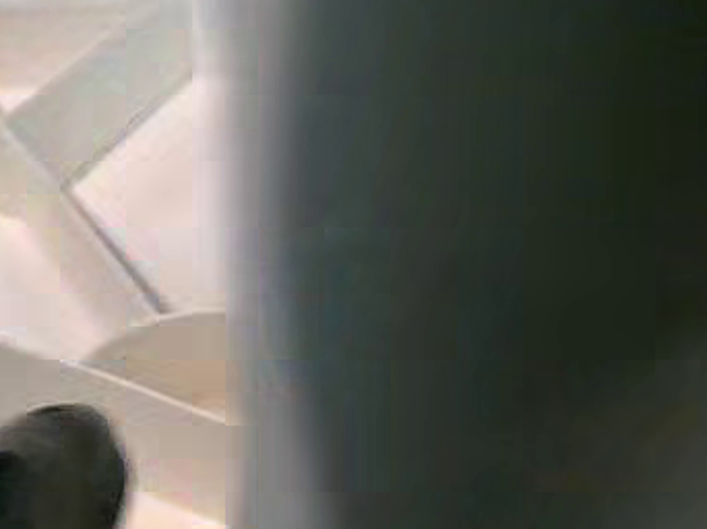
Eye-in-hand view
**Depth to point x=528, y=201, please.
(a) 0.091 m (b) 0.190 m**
a

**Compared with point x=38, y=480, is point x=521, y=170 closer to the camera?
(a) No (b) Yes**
a

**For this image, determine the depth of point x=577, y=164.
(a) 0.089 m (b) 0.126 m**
a

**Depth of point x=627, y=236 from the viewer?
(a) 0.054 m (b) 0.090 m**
b

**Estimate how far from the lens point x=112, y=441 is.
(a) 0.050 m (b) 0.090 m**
b

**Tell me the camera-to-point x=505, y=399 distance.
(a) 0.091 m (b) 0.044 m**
a

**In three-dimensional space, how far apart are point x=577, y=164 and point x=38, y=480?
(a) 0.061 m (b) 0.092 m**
a

